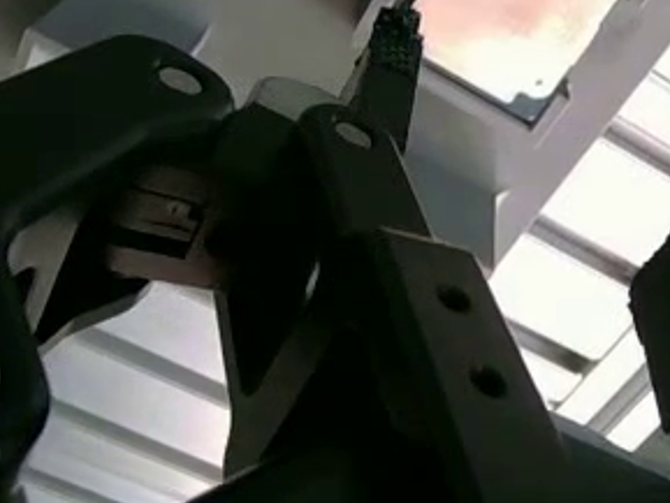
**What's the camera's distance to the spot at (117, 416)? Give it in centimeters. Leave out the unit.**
35.2

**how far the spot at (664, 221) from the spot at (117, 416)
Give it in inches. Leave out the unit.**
8.2

